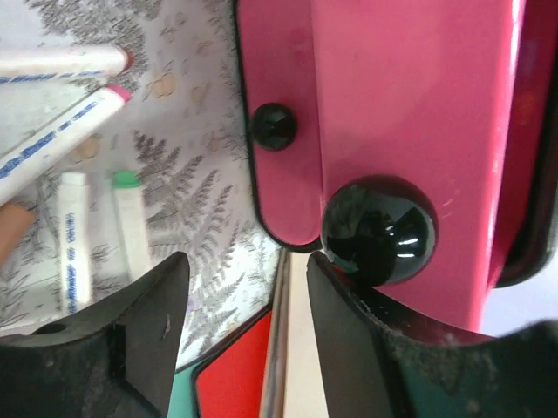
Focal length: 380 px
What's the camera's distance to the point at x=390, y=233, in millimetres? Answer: about 110mm
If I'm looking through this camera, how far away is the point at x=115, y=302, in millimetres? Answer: about 89mm
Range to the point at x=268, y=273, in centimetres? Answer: about 32.4cm
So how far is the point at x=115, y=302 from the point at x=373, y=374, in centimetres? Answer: about 6.1cm
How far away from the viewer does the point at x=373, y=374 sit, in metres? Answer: about 0.072m
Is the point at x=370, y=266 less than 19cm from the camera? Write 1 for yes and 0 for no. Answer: 1
